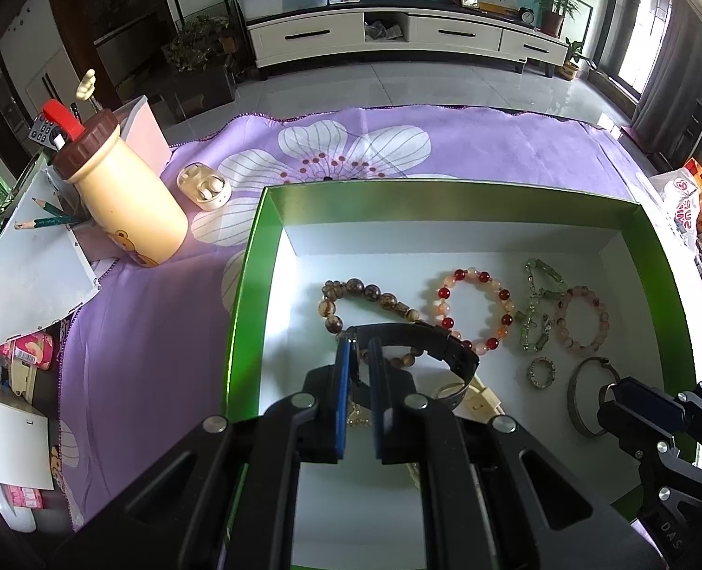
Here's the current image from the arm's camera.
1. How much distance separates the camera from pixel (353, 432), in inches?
6 inches
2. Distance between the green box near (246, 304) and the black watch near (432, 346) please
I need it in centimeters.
10 centimeters
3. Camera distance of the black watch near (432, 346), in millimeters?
152 millimeters
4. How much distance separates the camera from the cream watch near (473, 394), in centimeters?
14 centimeters
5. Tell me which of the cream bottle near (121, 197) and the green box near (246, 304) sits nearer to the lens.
the green box
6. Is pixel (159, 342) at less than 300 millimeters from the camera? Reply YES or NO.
YES
